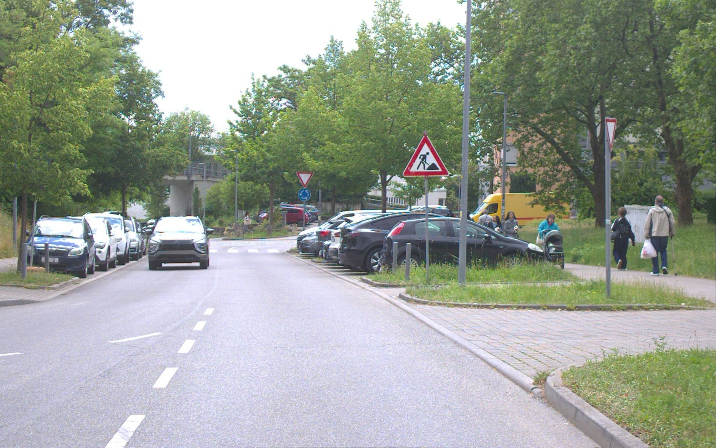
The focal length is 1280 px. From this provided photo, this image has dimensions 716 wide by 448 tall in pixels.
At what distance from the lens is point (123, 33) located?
5561cm

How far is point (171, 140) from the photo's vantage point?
193 feet

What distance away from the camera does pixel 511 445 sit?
8286mm

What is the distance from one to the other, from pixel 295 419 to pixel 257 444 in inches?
37.3

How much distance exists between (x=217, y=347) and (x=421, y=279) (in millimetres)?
13458

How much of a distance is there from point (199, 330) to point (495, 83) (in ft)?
144

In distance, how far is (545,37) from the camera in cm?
5578

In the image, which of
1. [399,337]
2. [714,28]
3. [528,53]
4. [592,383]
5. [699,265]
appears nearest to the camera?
[592,383]

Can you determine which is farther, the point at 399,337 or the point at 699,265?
the point at 699,265

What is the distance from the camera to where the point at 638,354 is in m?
13.2

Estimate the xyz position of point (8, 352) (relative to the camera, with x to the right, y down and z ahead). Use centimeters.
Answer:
(-375, 143, 1381)

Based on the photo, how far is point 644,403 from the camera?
9.15 meters

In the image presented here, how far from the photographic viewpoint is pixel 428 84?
145 feet

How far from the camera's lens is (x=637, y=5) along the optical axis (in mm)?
47320

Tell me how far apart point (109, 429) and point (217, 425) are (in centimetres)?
74

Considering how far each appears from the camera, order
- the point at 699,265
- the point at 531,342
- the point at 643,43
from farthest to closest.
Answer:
the point at 643,43, the point at 699,265, the point at 531,342

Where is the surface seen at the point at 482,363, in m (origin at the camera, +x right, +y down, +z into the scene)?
(1.27, 1.43, 12.73)

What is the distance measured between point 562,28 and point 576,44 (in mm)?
1043

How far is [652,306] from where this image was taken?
1937 cm

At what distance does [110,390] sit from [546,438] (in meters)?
4.02

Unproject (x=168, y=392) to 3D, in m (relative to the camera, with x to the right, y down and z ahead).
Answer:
(-1.55, 1.43, 10.63)

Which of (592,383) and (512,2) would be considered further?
(512,2)

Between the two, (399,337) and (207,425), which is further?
(399,337)
